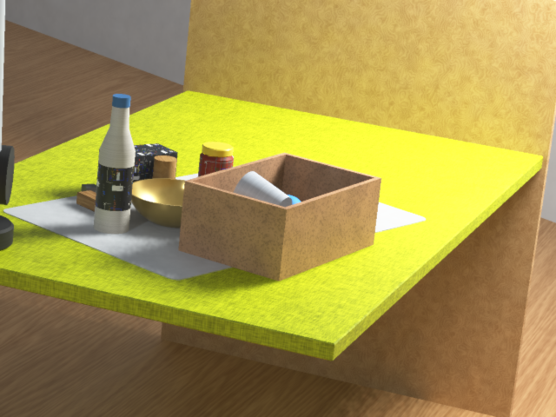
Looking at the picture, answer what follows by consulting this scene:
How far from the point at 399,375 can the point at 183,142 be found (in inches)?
32.25

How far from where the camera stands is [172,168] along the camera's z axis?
10.848ft

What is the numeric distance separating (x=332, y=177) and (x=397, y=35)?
877 mm

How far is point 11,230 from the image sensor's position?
298.4cm

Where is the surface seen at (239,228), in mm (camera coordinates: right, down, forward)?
(-62, 33, 2987)

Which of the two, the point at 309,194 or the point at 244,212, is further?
the point at 309,194

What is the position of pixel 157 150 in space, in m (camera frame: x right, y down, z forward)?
(-0.218, -0.104, 3.354)

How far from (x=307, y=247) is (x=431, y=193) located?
2.046 ft

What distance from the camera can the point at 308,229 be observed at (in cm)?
300.4

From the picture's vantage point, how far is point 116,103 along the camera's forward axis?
3.068 meters

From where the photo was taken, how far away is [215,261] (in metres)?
3.025

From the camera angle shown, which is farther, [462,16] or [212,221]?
[462,16]

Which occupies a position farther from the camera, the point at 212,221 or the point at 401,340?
the point at 401,340

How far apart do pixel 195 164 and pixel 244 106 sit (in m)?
0.549

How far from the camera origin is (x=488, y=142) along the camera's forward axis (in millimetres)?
4000

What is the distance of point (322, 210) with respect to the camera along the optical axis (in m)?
3.028

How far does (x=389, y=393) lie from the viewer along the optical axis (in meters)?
4.206
